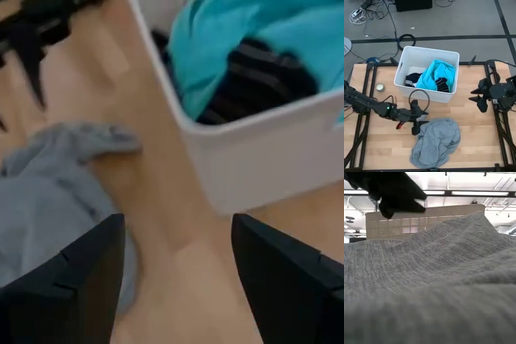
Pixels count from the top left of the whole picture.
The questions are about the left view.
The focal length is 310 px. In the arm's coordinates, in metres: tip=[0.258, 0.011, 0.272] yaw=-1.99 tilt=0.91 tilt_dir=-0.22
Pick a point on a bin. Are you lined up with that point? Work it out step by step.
Bin: pixel (299, 135)
Going straight down, the gripper lands at: (218, 311)
Error right in the picture ≈ 0.080 m
Error up in the picture ≈ 0.101 m
Picture right, in the arm's axes = (cos(yaw), sin(yaw)) = (cos(-1.99), sin(-1.99)) = (-0.407, -0.913)
Picture up, in the arm's axes = (-sin(yaw), cos(yaw)) = (0.913, -0.407)
Move = error right × picture right + error up × picture up = 0.080 × (-0.407, -0.913) + 0.101 × (0.913, -0.407) = (0.060, -0.114) m
Goal = tip + move = (0.258, 0.011) + (0.060, -0.114) = (0.318, -0.103) m
Length of the move = √(0.060² + (-0.114)²) = 0.129 m
Lined up (within 0.02 m)? 0.129 ≥ 0.02, so no
